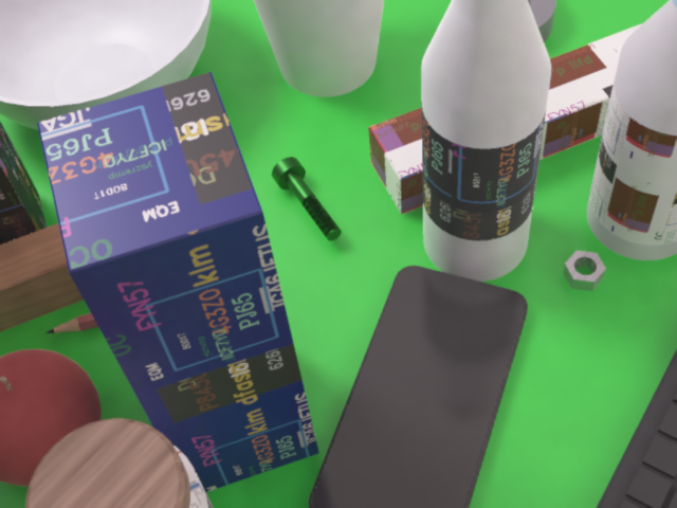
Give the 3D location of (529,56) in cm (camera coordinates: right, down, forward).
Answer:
(8.4, -8.7, 43.7)

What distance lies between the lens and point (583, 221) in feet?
1.895

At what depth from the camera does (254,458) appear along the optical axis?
1.602 ft

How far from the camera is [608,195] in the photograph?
536 mm

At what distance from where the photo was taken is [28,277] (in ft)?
1.771

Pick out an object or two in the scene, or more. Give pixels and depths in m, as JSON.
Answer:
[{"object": "nut", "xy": [587, 262], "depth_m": 0.556}, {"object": "box", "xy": [182, 275], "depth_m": 0.352}, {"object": "bolt", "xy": [294, 181], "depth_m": 0.593}]

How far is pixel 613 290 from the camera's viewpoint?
0.550m

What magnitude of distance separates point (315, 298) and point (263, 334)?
0.162 m

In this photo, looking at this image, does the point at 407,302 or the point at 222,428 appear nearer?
the point at 222,428

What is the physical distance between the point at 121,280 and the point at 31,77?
0.373m

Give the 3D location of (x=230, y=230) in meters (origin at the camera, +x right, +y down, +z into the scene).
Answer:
(-0.037, -0.008, 0.341)

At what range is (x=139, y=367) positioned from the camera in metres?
0.390

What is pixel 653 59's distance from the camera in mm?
458

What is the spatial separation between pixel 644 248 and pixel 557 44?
0.176 meters

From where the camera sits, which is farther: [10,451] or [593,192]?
[593,192]

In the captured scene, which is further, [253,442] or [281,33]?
[281,33]

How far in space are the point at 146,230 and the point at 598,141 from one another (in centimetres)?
35.9

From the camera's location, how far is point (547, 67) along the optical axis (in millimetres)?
453
